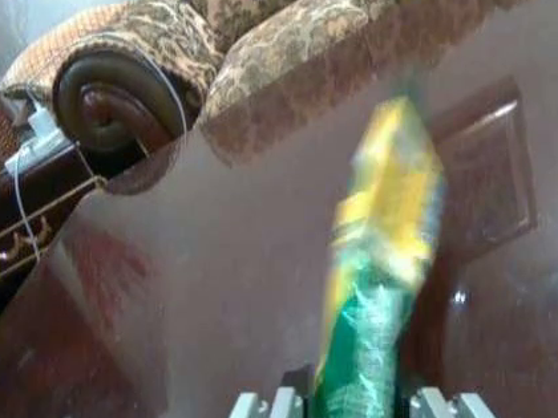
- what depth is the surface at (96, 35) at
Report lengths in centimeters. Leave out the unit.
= 124
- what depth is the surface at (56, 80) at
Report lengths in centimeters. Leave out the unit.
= 124
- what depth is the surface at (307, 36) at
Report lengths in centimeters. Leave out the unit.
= 117
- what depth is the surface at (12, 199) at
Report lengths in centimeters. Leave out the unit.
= 146
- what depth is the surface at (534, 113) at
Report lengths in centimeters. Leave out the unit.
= 32
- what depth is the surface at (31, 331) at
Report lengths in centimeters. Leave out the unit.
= 52
